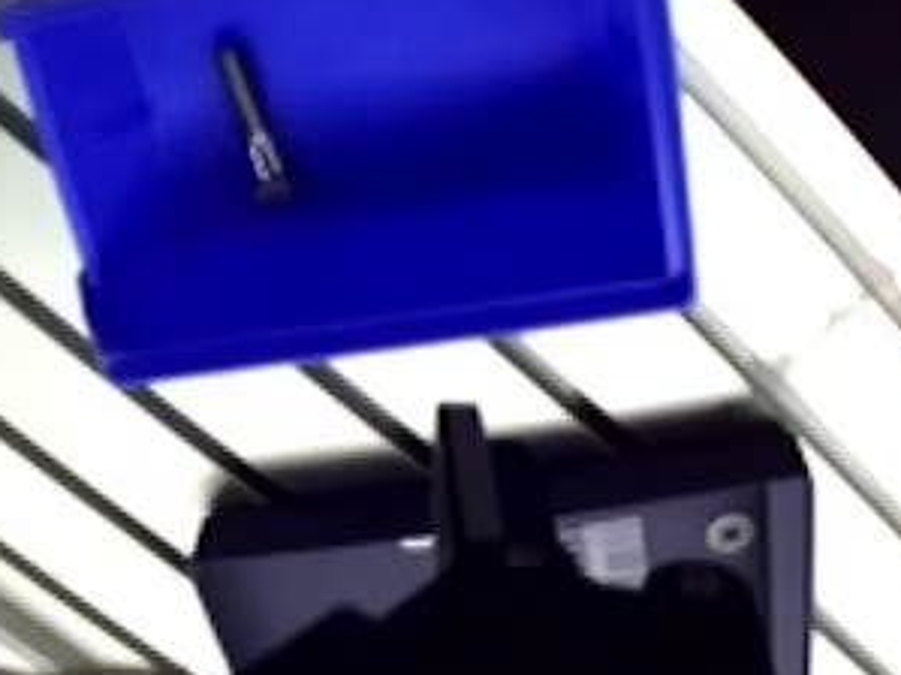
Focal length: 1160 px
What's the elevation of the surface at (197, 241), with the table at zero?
2.0 centimetres.
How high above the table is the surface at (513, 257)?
4.8 centimetres.
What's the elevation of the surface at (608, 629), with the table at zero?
22.9 centimetres.
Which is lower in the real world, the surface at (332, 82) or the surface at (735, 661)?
The surface at (332, 82).
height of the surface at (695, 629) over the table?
23.6 centimetres.
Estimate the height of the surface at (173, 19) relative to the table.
0.0 centimetres.
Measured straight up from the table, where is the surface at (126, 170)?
1.7 centimetres.
